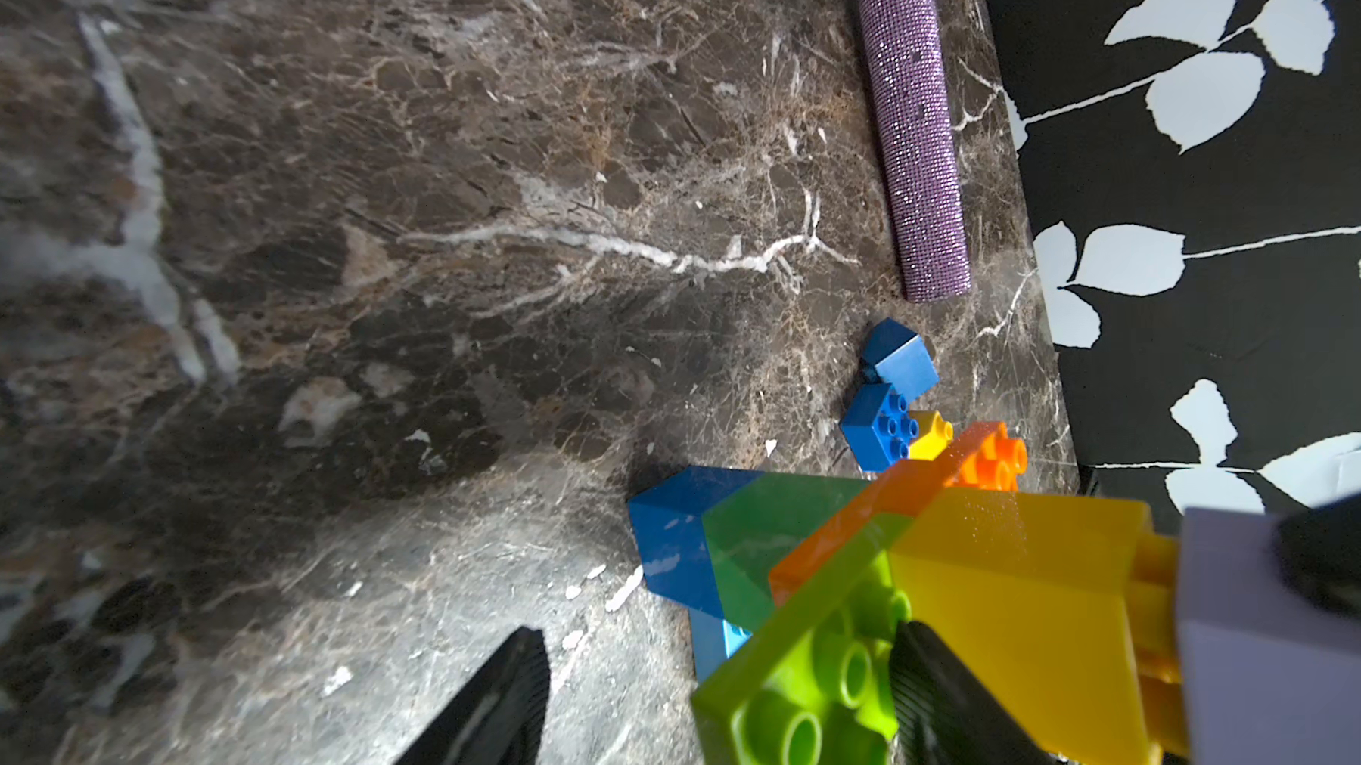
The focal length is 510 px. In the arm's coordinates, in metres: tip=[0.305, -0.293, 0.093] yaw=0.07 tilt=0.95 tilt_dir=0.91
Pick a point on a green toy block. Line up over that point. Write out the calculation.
Green toy block: pixel (792, 708)
Spot straight below the gripper: (711, 644)
Gap right in the image ≈ -0.004 m
Gap up in the image ≈ -0.002 m
Image right, in the arm's axes = (cos(yaw), sin(yaw)) = (cos(0.07), sin(0.07)) = (0.998, 0.070)
Image up, in the arm's axes = (-sin(yaw), cos(yaw)) = (-0.070, 0.998)
Move = gap right × image right + gap up × image up = -0.004 × (0.998, 0.070) + (-0.002) × (-0.070, 0.998) = (-0.004, -0.002) m
Goal = tip + move = (0.305, -0.293) + (-0.004, -0.002) = (0.301, -0.295) m
Length of the move = √((-0.004)² + (-0.002)²) = 0.004 m
Lined up before moving (within 0.02 m)? 0.004 < 0.02, so yes
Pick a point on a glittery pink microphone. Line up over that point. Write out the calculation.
Glittery pink microphone: pixel (928, 271)
Spot straight below the gripper: (711, 644)
Gap right in the image ≈ 0.229 m
Gap up in the image ≈ 0.137 m
Image right, in the arm's axes = (cos(yaw), sin(yaw)) = (cos(0.07), sin(0.07)) = (0.998, 0.070)
Image up, in the arm's axes = (-sin(yaw), cos(yaw)) = (-0.070, 0.998)
Move = gap right × image right + gap up × image up = 0.229 × (0.998, 0.070) + 0.137 × (-0.070, 0.998) = (0.219, 0.153) m
Goal = tip + move = (0.305, -0.293) + (0.219, 0.153) = (0.524, -0.140) m
Length of the move = √(0.219² + 0.153²) = 0.267 m
Lined up before moving (within 0.02 m)? 0.267 ≥ 0.02, so no
